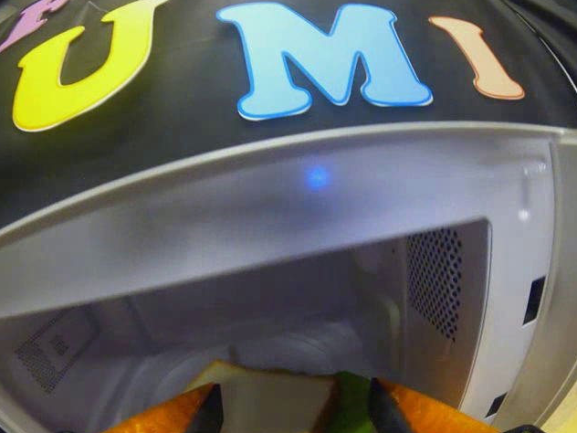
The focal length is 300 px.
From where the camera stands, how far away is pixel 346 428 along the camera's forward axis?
0.401 feet

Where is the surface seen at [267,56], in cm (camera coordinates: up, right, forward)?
(28.6, -3.3, 39.2)

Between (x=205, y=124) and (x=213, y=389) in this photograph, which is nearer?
(x=213, y=389)

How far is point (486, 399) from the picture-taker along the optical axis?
0.269ft

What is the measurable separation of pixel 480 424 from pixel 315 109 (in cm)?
43.2

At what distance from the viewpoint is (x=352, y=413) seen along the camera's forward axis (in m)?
0.131

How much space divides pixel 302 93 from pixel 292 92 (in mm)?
15

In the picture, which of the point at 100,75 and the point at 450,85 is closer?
the point at 100,75

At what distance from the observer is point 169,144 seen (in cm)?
37.1

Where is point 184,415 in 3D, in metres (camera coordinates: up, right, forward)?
(-0.094, -0.046, 0.091)

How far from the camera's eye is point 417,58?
1.420ft

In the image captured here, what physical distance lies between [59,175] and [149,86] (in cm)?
19.9

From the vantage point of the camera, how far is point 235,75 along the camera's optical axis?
1.263 ft

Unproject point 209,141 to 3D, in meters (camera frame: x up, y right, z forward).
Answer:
(0.120, -0.107, 0.380)

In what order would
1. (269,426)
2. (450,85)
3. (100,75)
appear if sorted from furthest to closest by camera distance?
(450,85)
(100,75)
(269,426)

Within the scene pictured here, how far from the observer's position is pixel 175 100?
1.219ft

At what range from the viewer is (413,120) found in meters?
0.428

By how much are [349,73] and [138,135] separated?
332 millimetres

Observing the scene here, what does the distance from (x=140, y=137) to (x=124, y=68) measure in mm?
139

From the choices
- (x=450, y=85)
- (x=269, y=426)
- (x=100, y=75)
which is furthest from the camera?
(x=450, y=85)

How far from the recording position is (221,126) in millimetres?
383

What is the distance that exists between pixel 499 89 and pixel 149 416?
0.759m

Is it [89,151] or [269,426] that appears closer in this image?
[269,426]
